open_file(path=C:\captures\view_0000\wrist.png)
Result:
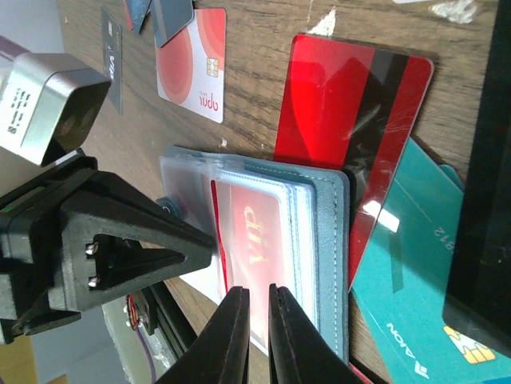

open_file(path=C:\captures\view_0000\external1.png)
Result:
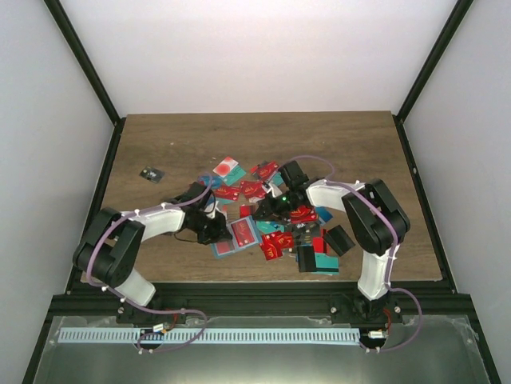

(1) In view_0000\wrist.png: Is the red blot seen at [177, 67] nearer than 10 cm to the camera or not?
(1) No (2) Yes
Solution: 1
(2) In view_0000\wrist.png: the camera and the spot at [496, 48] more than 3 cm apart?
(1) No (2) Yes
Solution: 2
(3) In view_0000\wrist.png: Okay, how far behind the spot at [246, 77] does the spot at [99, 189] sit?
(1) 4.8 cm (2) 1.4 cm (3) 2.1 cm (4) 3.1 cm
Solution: 4
